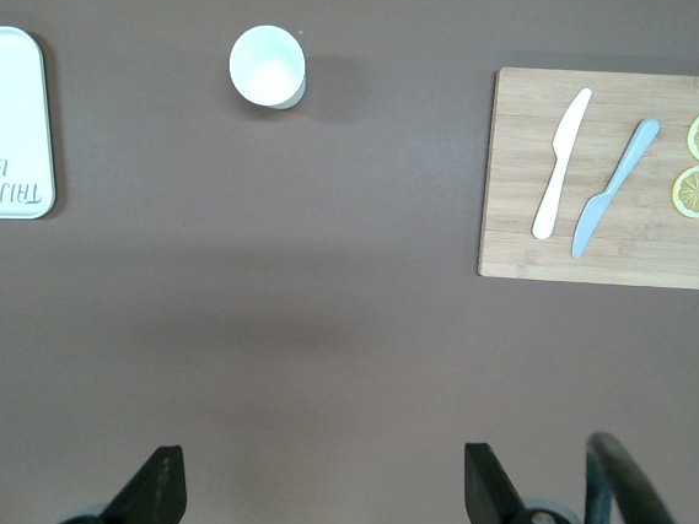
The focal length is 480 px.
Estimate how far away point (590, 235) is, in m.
0.553
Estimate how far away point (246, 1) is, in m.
0.541
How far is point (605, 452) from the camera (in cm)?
11.1
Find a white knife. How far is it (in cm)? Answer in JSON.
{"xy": [564, 140], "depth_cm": 53.5}
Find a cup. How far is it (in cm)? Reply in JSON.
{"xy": [267, 55], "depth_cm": 52.9}
